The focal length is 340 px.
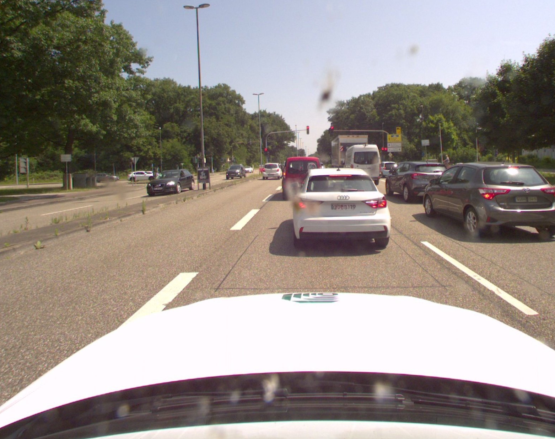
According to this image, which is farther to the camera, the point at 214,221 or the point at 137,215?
the point at 137,215

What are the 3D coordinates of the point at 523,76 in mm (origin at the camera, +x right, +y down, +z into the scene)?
(14507, -8206, 18162)

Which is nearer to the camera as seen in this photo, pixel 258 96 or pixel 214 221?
pixel 214 221

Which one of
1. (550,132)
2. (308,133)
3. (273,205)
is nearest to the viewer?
(273,205)

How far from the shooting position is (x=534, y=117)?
1776 cm

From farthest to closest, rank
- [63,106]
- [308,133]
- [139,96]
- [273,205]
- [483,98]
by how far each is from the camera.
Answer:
[308,133], [139,96], [483,98], [63,106], [273,205]

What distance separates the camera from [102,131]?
1350 inches

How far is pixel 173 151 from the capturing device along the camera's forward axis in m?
77.3

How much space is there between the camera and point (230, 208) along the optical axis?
1195cm

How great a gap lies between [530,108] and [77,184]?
139ft

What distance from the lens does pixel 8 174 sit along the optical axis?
241 ft

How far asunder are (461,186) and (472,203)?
1.64 ft

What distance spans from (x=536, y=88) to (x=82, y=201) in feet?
85.1

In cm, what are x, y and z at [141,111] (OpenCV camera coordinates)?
(-1460, -1159, 3717)

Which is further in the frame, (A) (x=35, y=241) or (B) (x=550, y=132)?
(B) (x=550, y=132)

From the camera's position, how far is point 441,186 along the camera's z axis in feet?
27.0

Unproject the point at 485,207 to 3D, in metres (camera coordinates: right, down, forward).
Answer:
(3.99, -0.22, 6.34)

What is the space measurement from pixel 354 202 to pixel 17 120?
21.9 metres

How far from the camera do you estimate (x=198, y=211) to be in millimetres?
11430

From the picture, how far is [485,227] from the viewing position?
6.53 metres

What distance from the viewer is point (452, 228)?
7548 mm

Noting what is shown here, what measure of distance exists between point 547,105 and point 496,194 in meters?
15.9

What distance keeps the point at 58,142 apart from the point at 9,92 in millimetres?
22792
